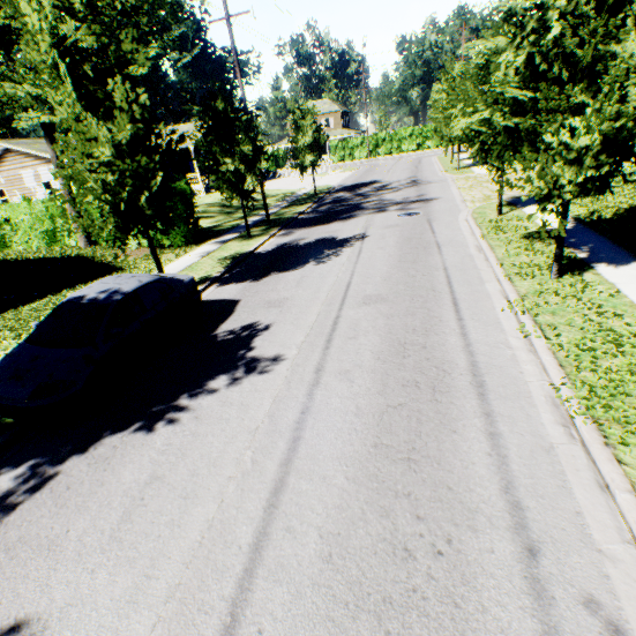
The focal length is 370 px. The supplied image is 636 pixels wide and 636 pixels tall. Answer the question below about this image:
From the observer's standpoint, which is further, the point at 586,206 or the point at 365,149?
the point at 365,149

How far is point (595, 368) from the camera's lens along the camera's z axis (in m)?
5.52

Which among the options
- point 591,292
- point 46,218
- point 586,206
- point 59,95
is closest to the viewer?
point 591,292

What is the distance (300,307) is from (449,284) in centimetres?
393

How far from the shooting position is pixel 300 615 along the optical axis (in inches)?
128

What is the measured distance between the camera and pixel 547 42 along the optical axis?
656 centimetres

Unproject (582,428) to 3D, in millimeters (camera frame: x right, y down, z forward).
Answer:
(3346, 1409, 4631)

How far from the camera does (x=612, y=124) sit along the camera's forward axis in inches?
253

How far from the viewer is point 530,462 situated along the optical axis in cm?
441

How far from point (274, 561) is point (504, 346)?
17.4 feet

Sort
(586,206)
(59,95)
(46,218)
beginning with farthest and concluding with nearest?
1. (46,218)
2. (586,206)
3. (59,95)

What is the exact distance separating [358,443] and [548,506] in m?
2.26

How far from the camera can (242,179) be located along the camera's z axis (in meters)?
16.7

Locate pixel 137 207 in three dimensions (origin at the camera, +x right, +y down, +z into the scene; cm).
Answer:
(-526, -322, 1093)

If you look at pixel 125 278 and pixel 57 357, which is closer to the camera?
pixel 57 357

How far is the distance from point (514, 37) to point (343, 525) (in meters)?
9.04

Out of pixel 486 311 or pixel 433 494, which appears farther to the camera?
pixel 486 311

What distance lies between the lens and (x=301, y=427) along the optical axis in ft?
18.1

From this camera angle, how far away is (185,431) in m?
5.84

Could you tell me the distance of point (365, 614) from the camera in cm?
319

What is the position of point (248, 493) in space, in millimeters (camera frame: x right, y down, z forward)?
(-873, 2218, 4557)

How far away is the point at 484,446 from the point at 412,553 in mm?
1785

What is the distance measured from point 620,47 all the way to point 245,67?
87.5 metres
